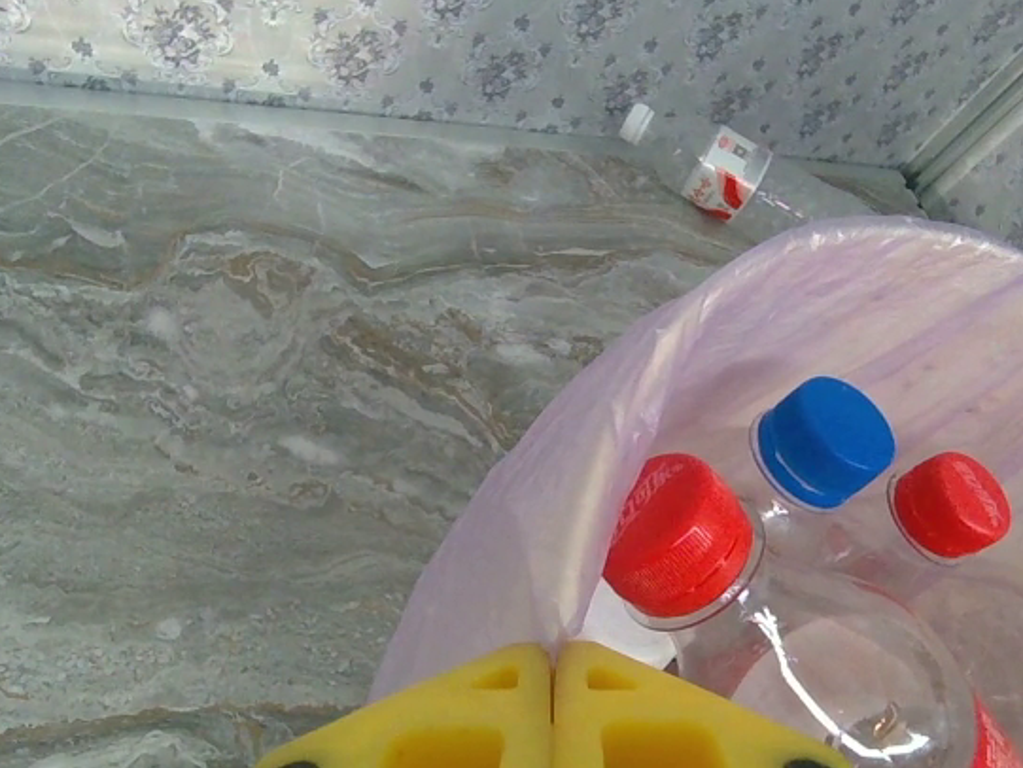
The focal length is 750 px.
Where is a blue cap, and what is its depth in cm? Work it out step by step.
Pixel: (823, 443)
Endpoints: (773, 483), (872, 404)
Span in pixels = sqrt((872 - 773)^2 + (483 - 404)^2) = 127 px
True span: about 3.2 cm
Depth = focal length * true span / span in pixels = 750 * 3.2 / 127 = 18.9 cm
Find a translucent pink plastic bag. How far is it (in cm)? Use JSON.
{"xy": [991, 356], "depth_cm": 21.6}
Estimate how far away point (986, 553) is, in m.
0.240
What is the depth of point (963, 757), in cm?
15.6
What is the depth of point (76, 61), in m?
0.478
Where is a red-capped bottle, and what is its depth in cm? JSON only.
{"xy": [812, 649], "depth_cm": 15.7}
